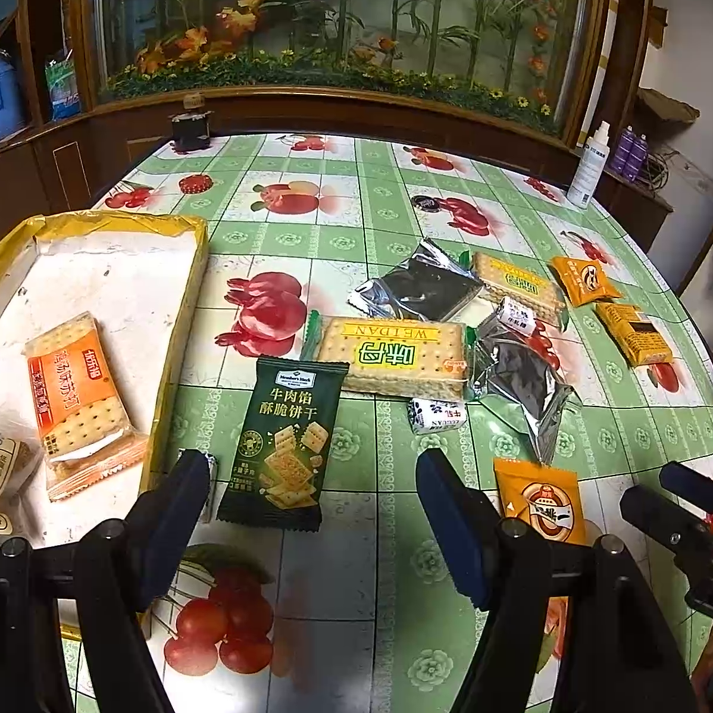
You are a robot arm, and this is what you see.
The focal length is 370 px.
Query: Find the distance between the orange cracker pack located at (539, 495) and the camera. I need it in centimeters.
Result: Its depth is about 17.0 cm.
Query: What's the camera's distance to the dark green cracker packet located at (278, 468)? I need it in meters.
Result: Roughly 0.173 m from the viewpoint.
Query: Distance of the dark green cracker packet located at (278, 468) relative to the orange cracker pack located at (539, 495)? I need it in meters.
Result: Just about 0.149 m.
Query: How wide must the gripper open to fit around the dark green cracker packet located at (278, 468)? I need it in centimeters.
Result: 4.5 cm
